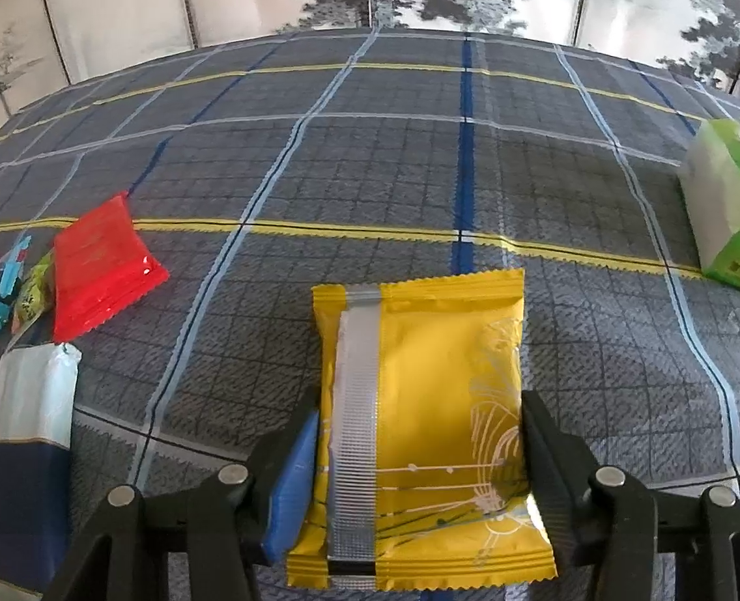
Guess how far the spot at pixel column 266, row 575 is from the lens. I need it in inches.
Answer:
3.8 in.
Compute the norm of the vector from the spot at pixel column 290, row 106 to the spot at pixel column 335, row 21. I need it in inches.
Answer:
27.5 in.
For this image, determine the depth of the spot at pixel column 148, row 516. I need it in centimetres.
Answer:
6.7 cm.
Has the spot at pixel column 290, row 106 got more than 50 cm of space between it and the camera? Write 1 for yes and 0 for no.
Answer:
0
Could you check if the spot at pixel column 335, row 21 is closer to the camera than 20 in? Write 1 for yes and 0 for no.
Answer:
0
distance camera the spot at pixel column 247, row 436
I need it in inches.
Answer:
4.9 in.
